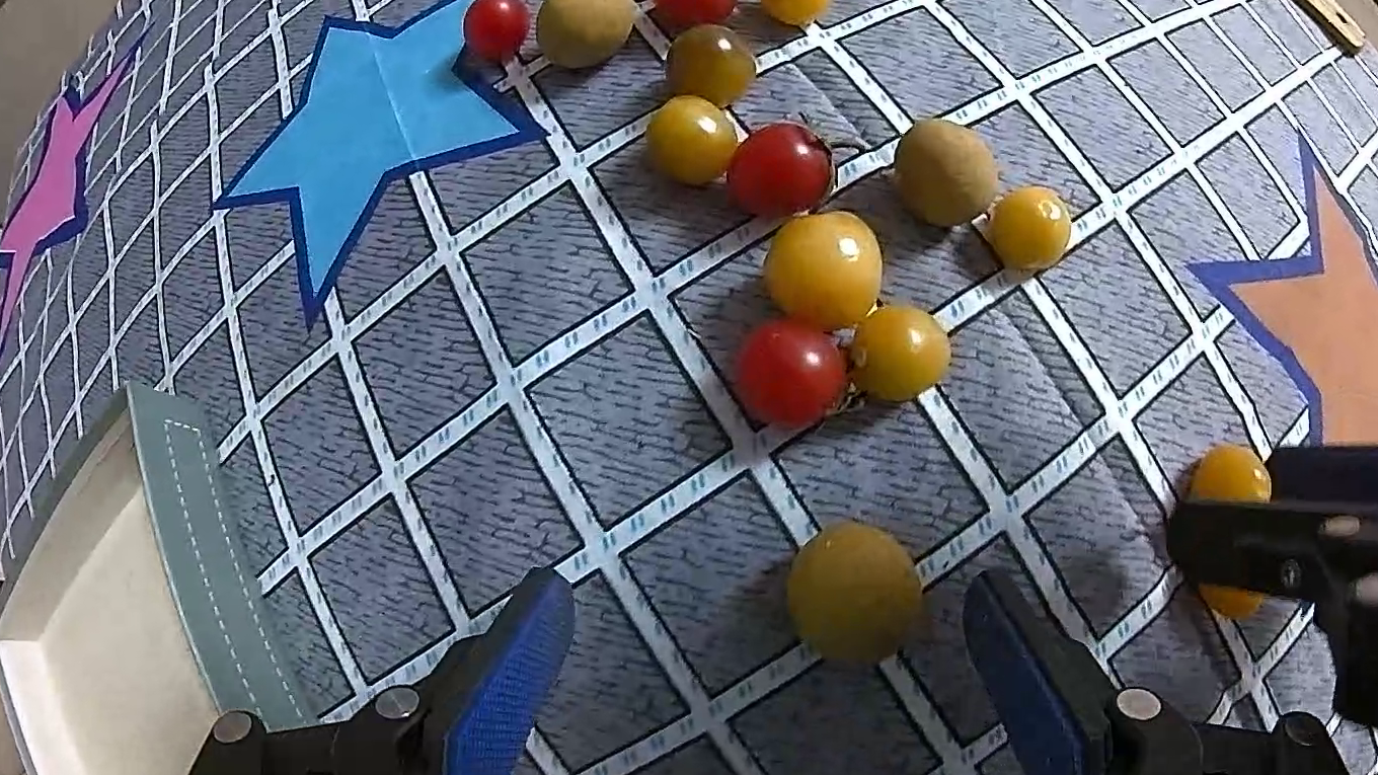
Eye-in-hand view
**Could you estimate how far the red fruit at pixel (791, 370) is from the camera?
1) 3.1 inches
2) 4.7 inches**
2

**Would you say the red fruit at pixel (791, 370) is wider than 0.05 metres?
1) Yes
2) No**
2

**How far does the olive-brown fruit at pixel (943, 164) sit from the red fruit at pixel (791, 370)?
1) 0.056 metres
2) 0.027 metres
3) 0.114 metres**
1

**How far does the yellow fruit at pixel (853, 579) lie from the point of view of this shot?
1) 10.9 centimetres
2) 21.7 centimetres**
1

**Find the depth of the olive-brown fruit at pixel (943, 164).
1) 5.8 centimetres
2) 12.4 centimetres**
2

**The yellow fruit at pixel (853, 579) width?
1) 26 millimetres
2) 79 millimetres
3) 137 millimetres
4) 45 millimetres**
1

